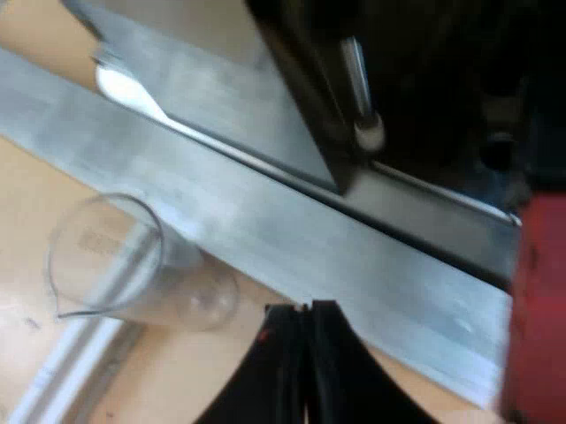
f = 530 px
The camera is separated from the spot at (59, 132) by 0.335 metres.
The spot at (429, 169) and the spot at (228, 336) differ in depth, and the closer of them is the spot at (429, 169).
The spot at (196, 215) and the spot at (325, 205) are 0.071 metres apart.
